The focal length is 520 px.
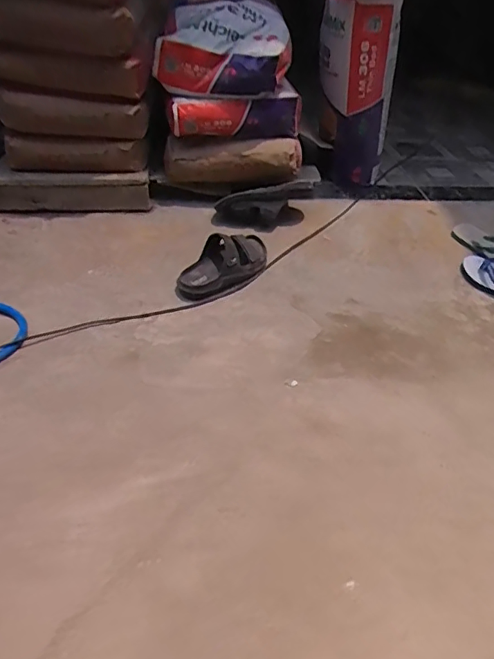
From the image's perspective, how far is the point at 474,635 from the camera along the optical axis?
67.2 cm

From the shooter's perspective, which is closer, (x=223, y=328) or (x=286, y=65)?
(x=223, y=328)

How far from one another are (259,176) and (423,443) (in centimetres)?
93.1

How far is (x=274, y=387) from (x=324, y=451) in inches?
7.39

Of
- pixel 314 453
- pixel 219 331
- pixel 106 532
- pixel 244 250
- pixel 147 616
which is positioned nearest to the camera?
pixel 147 616

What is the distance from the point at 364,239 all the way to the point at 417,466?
0.798 m

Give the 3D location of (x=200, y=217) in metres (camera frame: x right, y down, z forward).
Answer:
(-0.136, -0.333, 1.532)

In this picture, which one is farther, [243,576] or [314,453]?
[314,453]

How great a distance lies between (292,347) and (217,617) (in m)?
0.603

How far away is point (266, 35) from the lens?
143.4cm

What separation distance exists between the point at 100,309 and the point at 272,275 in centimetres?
45.8

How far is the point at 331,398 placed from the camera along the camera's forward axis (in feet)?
3.321

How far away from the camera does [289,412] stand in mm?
976

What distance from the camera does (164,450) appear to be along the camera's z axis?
35.62 inches

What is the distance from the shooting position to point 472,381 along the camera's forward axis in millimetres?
1091

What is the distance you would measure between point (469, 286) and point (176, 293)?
0.786m

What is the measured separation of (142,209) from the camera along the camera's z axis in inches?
63.15

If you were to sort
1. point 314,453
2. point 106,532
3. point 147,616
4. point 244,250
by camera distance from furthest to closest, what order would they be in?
point 244,250 > point 314,453 > point 106,532 > point 147,616

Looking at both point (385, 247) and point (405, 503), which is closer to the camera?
point (405, 503)

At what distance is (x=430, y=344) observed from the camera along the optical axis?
1195mm

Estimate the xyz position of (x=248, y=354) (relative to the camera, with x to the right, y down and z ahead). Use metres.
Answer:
(0.004, 0.054, 1.141)

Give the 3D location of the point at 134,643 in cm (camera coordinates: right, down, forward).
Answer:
(-14.1, 39.5, 65.1)

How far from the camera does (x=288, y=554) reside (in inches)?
29.12
